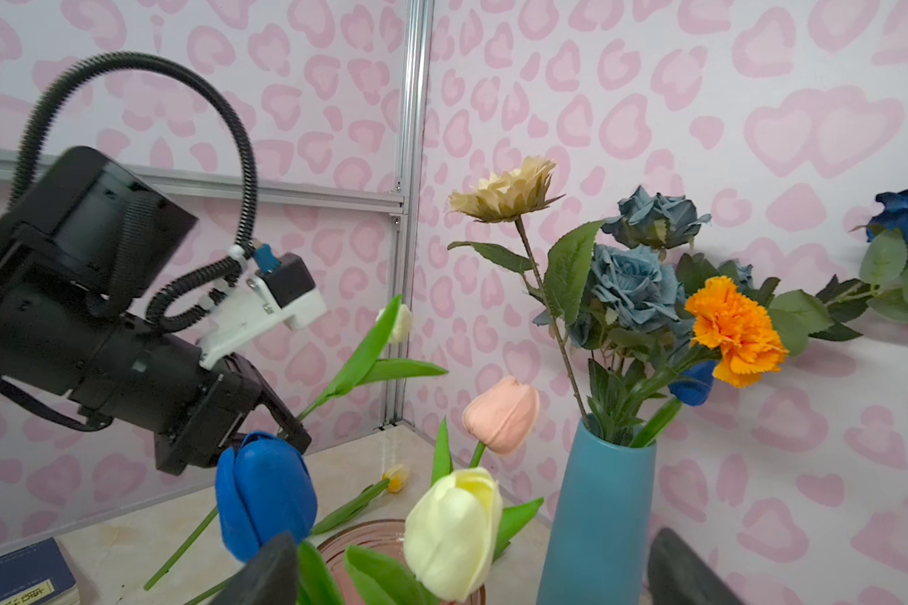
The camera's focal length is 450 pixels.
Which way should the camera pan to bring the blue tulip at [268, 505] to the centre of the view, left or right?
A. right
B. left
B.
If the pink tulip at [503, 411] and the cream-white tulip at [454, 519] swapped places, would the pink tulip at [503, 411] end up farther from the camera than it is now?
A. no
B. yes
A.
Viewing this photo the right way up, on which side of the blue tulip at [268, 505] does the cream-white tulip at [454, 519] appear: left or right?
A. right
B. left
A.
